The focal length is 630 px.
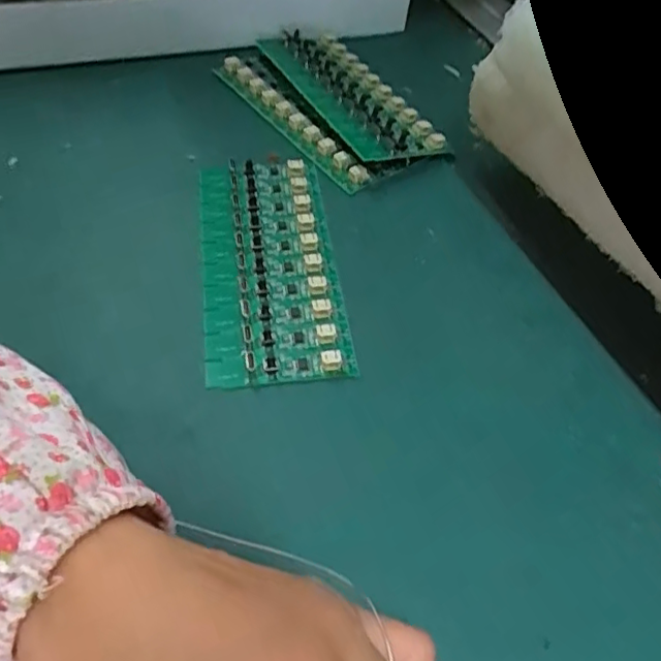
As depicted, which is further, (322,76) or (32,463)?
(322,76)

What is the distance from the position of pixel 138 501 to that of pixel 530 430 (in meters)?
0.156

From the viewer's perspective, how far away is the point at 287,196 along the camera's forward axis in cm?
32.7

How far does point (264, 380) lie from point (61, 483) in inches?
4.12

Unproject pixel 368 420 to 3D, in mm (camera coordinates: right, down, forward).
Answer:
(15, 36, 251)

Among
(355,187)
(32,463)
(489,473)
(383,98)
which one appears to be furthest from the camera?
(383,98)

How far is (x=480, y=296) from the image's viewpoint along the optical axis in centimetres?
30.0

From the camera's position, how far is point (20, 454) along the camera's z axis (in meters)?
0.167

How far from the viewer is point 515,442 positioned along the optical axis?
25.2 centimetres

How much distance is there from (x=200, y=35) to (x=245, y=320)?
316mm

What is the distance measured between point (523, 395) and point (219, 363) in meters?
0.129

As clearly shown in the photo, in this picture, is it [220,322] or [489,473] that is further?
[220,322]

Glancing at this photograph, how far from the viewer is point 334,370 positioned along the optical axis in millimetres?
262

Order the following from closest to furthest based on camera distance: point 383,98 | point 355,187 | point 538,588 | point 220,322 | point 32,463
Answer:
point 32,463, point 538,588, point 220,322, point 355,187, point 383,98

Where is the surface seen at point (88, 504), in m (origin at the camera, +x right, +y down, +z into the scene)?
(-0.065, 0.047, 0.168)

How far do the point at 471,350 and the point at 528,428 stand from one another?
0.140ft

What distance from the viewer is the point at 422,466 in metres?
0.243

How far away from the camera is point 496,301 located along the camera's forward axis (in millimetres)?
298

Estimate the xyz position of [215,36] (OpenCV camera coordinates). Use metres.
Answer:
(-0.093, -0.237, 0.505)

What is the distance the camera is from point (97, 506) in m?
0.170

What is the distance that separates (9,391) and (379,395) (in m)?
0.137

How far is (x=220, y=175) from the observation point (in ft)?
1.087
